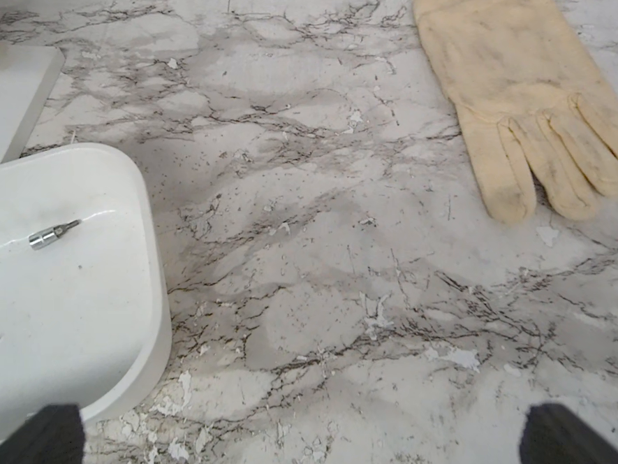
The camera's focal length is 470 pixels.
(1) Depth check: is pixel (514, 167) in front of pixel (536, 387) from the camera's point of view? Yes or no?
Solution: no
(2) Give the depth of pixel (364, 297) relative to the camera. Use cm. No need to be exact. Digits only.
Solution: 33
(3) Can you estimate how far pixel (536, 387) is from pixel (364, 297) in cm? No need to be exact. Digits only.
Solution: 11
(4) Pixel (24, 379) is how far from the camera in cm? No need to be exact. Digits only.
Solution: 31
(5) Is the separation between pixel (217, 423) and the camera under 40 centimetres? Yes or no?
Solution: yes
